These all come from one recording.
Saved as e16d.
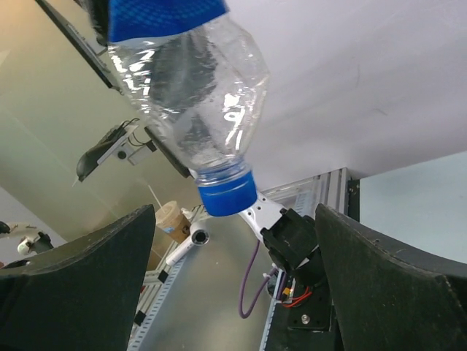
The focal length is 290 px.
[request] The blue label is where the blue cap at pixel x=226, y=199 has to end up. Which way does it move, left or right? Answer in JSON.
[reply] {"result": "left"}
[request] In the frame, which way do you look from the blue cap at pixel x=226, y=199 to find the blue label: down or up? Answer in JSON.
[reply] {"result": "up"}
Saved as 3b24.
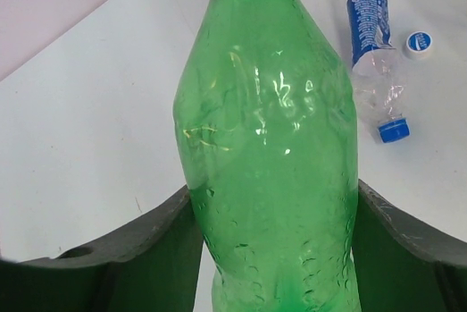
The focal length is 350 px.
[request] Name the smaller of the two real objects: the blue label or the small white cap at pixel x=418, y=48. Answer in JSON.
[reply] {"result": "small white cap"}
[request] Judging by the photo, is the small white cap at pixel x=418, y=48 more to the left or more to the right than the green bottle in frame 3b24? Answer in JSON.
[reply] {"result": "right"}
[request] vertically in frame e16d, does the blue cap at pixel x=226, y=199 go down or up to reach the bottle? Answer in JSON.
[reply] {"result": "up"}
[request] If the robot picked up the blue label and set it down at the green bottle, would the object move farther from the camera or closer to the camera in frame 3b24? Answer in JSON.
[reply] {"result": "closer"}
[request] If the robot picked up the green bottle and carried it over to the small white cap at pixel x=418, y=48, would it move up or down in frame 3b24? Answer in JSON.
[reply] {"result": "up"}
